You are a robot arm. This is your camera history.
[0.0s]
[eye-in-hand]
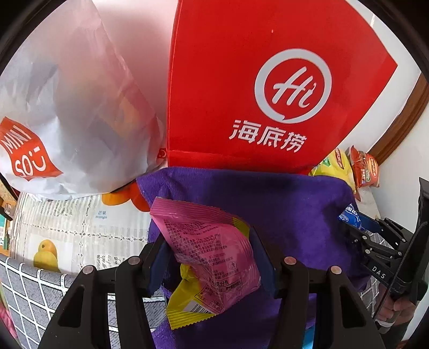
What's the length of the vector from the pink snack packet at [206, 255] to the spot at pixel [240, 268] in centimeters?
2.6 cm

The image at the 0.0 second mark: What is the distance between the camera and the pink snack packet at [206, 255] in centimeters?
9.5 cm

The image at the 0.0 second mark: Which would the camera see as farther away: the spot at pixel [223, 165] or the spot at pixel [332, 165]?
The spot at pixel [332, 165]

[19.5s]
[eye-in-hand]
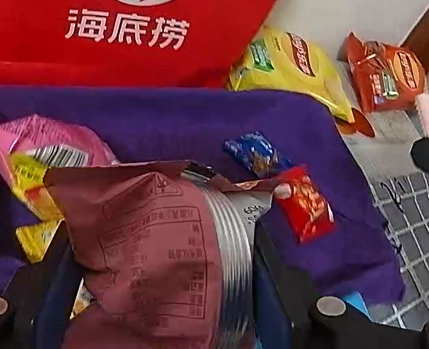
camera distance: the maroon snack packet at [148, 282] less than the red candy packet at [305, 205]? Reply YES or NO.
YES

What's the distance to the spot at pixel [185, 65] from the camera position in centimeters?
32.5 cm

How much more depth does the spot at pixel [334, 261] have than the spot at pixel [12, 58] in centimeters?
8.1 cm

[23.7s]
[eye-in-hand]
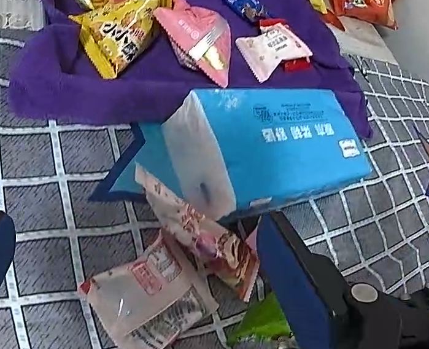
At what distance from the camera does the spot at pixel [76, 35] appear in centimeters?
25.9 cm

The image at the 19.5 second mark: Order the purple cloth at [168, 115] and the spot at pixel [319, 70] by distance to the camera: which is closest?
The purple cloth at [168, 115]

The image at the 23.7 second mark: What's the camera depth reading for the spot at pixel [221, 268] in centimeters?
24.2 cm

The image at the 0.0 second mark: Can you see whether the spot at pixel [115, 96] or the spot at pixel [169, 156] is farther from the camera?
The spot at pixel [169, 156]

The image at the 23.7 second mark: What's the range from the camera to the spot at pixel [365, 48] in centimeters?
57.0 cm

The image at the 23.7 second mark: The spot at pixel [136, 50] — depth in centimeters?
28.2 cm

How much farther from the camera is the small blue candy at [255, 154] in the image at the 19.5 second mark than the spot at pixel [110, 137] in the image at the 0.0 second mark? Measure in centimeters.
23.2 cm

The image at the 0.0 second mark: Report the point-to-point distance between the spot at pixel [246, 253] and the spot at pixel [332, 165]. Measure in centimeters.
27.4 cm

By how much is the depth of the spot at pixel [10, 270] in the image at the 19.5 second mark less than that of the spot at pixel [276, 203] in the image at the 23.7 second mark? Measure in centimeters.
6.4 cm

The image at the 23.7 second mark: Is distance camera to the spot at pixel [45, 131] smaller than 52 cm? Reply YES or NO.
YES

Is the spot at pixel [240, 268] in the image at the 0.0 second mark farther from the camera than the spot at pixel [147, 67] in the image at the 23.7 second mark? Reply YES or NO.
NO

